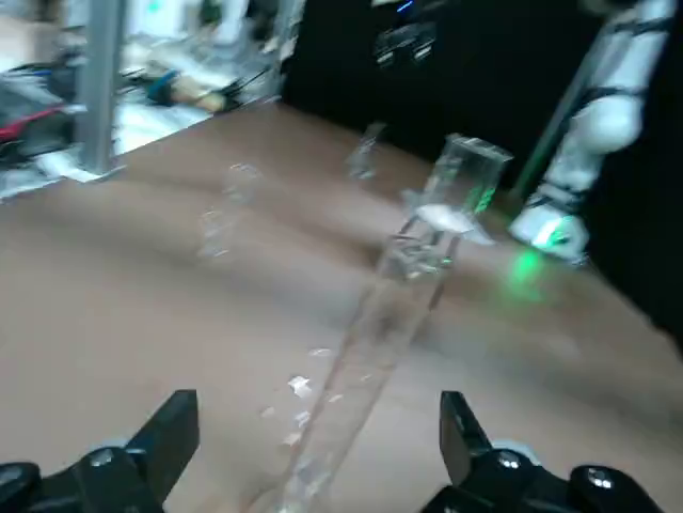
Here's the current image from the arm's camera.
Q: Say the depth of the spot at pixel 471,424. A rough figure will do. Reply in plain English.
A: About 11 cm.
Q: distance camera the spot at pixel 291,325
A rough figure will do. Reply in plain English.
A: I'd estimate 50 cm.
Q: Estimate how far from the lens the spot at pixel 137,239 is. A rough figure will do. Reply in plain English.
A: Depth: 54 cm.
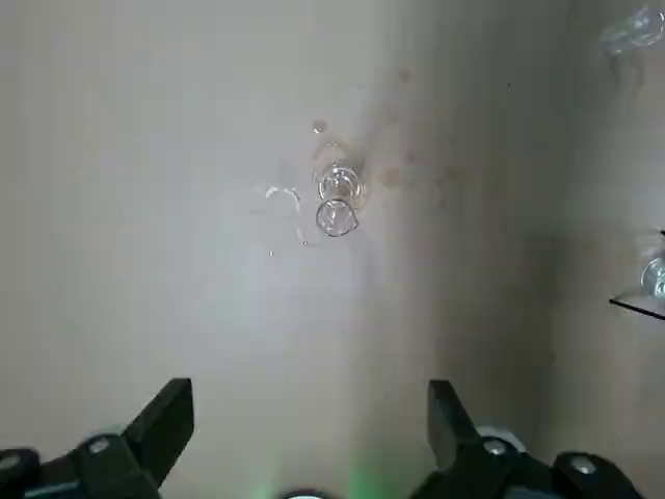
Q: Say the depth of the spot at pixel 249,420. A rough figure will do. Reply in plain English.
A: About 64 cm.
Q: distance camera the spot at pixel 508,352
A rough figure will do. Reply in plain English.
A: I'd estimate 60 cm.
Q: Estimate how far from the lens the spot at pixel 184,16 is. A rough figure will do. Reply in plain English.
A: Depth: 49 cm.
